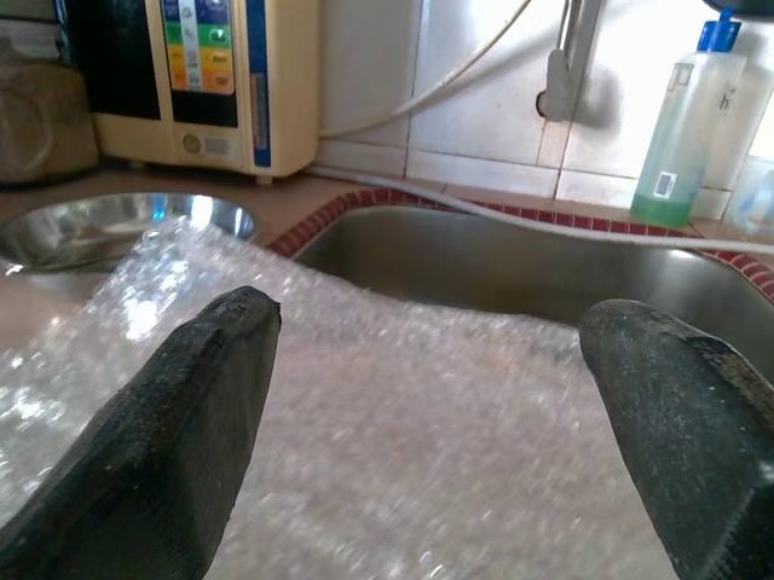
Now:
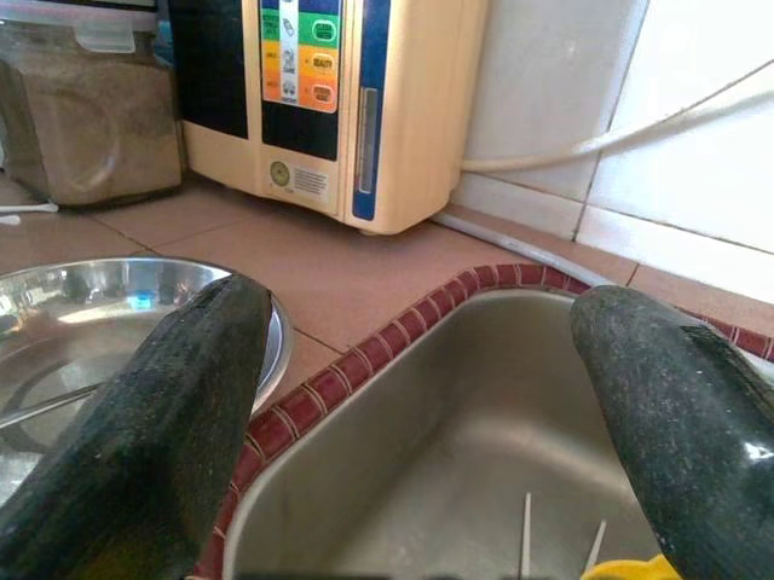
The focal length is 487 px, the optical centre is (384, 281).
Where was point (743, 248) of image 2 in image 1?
[501, 162]
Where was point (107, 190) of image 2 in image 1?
[44, 169]
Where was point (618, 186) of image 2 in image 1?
[426, 134]
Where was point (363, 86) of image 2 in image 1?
[252, 73]
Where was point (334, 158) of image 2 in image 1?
[236, 126]
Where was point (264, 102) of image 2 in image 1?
[173, 90]
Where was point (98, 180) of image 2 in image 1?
[37, 161]
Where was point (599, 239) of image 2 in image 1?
[420, 172]
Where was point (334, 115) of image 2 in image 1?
[232, 95]
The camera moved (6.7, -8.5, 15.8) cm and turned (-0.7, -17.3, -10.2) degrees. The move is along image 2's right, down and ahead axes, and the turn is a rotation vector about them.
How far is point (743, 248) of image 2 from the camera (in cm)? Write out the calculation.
Match in image 1: (501, 162)
Lens distortion: small
With the camera's turn undone = (501, 162) rotated by (0.7, 17.3, 10.2) degrees = (698, 179)
Shift in y = 179 − 248 = -69 px
Pixels from centre = 179 − 281 = -102 px
Depth = (focal length × move down − pixels from centre × move ahead) ÷ shift = (487 × (-8.5) − (-102) × 15.8) ÷ (-69) = (-4139.5 − (-1611.6)) ÷ (-69) = -2527.9 ÷ (-69) = 36.6 cm
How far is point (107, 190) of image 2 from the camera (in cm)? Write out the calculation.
Match in image 1: (44, 169)
Lens distortion: small
With the camera's turn undone = (44, 169) rotated by (0.7, 17.3, 10.2) degrees = (249, 139)
Shift in x = 249 − 107 = 142 px
Pixels from centre = 249 − 384 = -135 px
Depth = (focal length × move right − pixels from centre × move ahead) ÷ shift = (487 × 6.7 − (-135) × 15.8) ÷ 142 = (3262.9 − (-2133)) ÷ 142 = 5395.9 ÷ 142 = 38.0 cm
